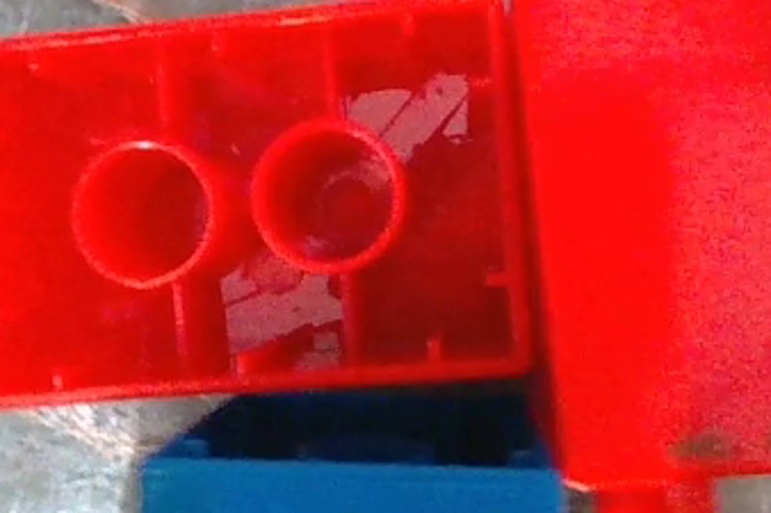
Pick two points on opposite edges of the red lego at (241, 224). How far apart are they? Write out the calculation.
Real size ≈ 3.1 cm
Endpoints: (225, 18), (255, 388)
Size in the image = sqrt((255 - 225)^2 + (388 - 18)^2) = 371 px
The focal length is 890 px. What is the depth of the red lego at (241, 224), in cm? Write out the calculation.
Depth = focal length * real size / size in the image = 890 * 3.1 / 371 = 7.4 cm
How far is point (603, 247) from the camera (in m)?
0.07
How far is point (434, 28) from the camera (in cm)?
7.4
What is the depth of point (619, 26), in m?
0.06
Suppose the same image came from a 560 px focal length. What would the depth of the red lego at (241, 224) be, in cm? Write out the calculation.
Depth = focal length * real size / size in the image = 560 * 3.1 / 371 = 4.7 cm
